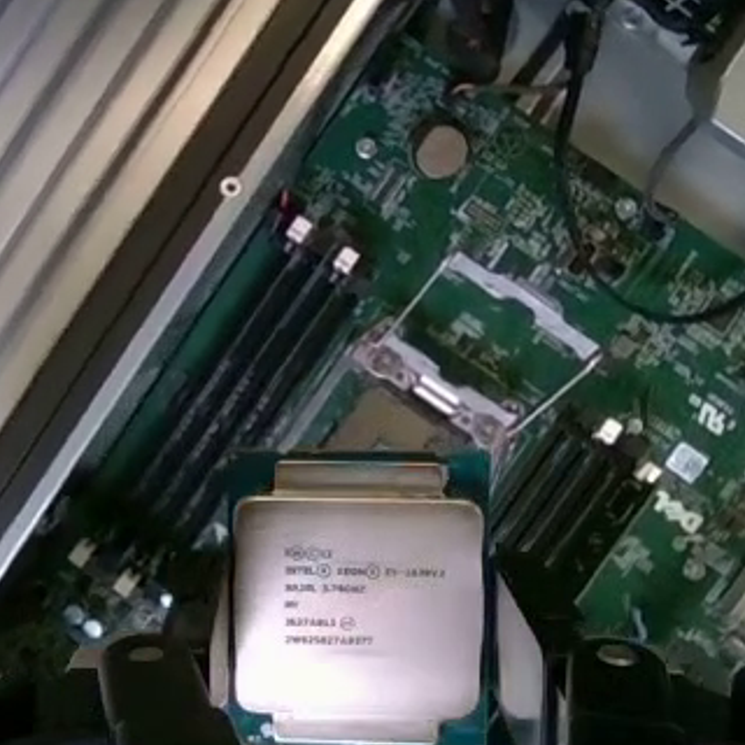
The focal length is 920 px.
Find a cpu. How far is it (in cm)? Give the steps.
Pixel: (357, 606)
Endpoints: (358, 455), (358, 743)
Apparent size = 743 - 455 = 288 px
Physical size ≈ 4.4 cm
Depth = focal length · physical size / apparent size = 920 · 4.4 / 288 = 14.1 cm
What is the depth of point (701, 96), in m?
0.274
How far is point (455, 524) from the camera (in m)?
0.142
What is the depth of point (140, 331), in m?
0.204
